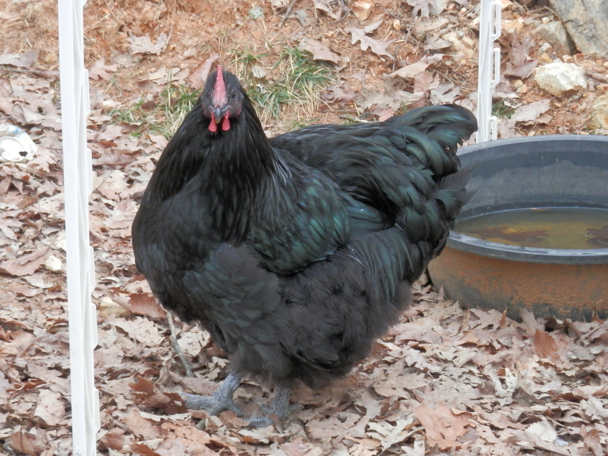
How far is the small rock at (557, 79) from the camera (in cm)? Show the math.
Opposite edges: (534, 79), (585, 79)
True size ≈ 8.3 cm
Apparent size = 585 − 534 = 51 px
Focal length ≈ 3230 px
Distance from the camera = focal length × true size / apparent size = 3230 × 8.3 / 51 = 525.7 cm
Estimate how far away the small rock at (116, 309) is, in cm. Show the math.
Opposite edges: (102, 298), (129, 317)
True size ≈ 4.5 cm
Apparent size = √((129 − 102)² + (317 − 298)²) = 33 px
Distance from the camera = focal length × true size / apparent size = 3230 × 4.5 / 33 = 440.5 cm
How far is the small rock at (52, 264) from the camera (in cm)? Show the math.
Opposite edges: (44, 264), (62, 264)
True size ≈ 2.5 cm
Apparent size = 62 − 44 = 18 px
Distance from the camera = focal length × true size / apparent size = 3230 × 2.5 / 18 = 448.6 cm
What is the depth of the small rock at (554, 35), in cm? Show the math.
Opposite edges: (541, 24), (575, 53)
True size ≈ 7.4 cm
Apparent size = √((575 − 541)² + (53 − 24)²) = 45 px
Distance from the camera = focal length × true size / apparent size = 3230 × 7.4 / 45 = 531.2 cm
